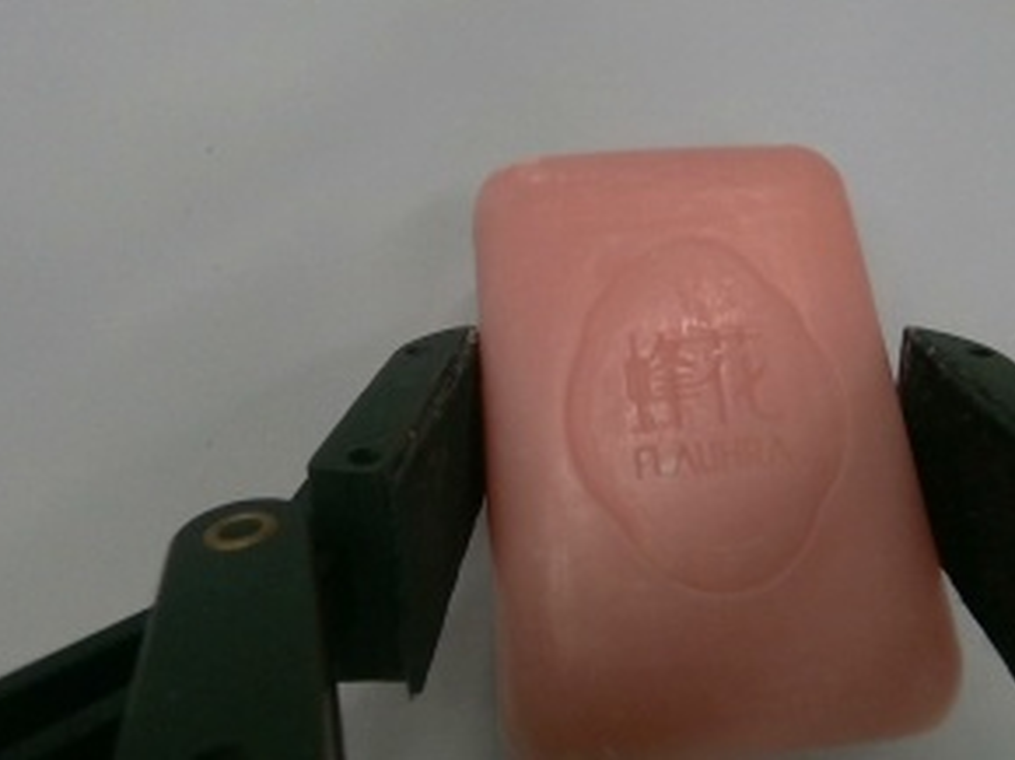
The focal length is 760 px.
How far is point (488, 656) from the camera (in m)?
0.105
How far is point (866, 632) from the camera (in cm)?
7.6
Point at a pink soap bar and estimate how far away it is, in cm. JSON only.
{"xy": [726, 611], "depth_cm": 7.5}
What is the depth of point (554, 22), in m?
0.147
